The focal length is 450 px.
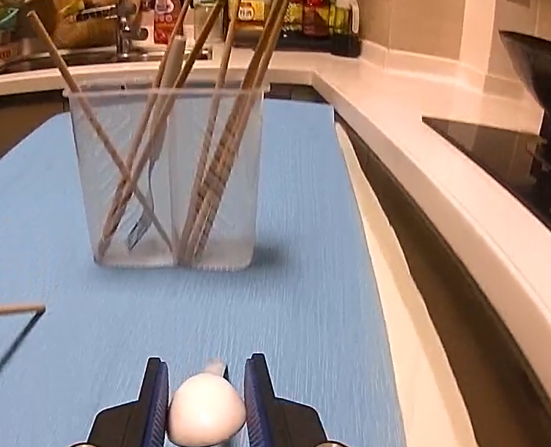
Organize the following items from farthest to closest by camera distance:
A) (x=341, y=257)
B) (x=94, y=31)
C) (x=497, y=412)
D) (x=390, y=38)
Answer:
(x=94, y=31)
(x=390, y=38)
(x=341, y=257)
(x=497, y=412)

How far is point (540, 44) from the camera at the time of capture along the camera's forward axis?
0.640 m

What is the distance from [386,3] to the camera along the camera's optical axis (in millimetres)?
1084

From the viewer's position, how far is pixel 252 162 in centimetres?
34.4

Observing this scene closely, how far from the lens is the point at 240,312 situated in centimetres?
33.2

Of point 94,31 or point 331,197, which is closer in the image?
point 331,197

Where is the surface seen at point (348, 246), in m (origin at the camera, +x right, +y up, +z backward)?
(0.070, -0.021, -0.429)

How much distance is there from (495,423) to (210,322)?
0.709ft

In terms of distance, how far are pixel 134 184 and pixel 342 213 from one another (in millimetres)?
231

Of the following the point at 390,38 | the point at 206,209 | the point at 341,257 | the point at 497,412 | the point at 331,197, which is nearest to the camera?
the point at 497,412

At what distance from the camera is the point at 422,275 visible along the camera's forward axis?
41.0 cm

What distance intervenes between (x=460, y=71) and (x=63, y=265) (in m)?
1.123

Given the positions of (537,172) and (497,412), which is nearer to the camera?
(497,412)

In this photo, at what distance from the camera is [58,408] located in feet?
0.766

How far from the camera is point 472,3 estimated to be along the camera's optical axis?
1.016m

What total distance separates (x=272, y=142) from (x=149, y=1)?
1.025 meters

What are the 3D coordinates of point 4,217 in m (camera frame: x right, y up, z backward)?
(-0.296, 0.012, -0.431)

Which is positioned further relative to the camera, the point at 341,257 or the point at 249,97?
the point at 341,257

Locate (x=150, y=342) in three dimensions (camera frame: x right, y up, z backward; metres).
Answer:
(-0.085, -0.082, -0.294)

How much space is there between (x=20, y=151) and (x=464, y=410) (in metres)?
0.669

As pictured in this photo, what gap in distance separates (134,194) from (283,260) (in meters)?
0.141

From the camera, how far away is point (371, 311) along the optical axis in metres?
0.345

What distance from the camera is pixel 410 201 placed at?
536mm
